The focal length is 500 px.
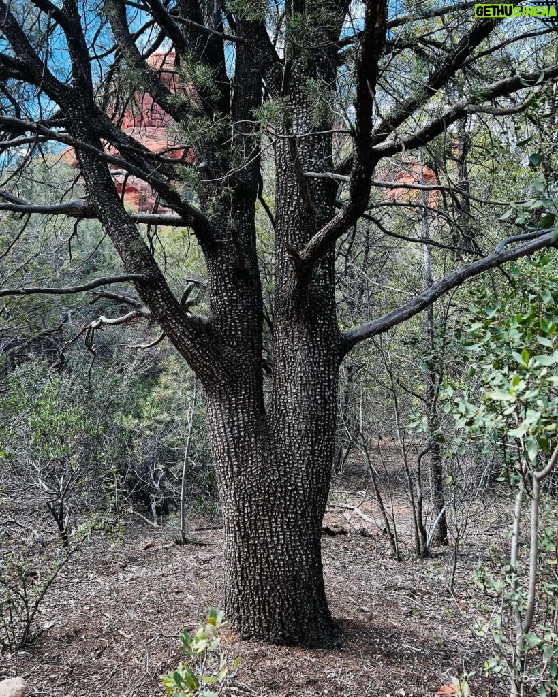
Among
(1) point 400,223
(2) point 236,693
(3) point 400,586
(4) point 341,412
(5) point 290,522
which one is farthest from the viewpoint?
(4) point 341,412

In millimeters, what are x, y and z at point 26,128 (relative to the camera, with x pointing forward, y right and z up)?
(2539, -1278, 1117)

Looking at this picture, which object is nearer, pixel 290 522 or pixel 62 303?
pixel 290 522

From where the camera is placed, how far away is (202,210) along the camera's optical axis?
329 centimetres

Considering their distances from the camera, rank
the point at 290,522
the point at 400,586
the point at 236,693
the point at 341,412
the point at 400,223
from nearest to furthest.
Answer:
the point at 236,693
the point at 290,522
the point at 400,586
the point at 400,223
the point at 341,412

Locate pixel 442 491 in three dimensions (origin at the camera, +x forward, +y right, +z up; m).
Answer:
(5.47, 1.79, -1.56)

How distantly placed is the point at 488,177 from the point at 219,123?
3219mm

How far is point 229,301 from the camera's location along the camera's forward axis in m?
3.17

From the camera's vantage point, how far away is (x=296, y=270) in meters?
2.78

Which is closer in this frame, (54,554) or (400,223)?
(54,554)

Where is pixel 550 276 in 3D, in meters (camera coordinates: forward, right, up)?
(2.39, 1.29, 0.35)

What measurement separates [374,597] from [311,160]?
3.35 meters

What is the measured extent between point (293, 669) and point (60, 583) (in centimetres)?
272

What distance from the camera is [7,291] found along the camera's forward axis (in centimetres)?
284

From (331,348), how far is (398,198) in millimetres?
2882

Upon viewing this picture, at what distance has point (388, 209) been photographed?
8055 millimetres

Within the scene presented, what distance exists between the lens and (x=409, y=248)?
707 centimetres

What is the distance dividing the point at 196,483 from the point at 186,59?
19.4ft

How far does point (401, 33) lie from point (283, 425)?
6.82ft

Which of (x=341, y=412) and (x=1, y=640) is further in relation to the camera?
(x=341, y=412)

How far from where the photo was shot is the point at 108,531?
14.7 ft

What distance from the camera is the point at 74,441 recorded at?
18.0ft

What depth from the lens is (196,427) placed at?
7117 millimetres
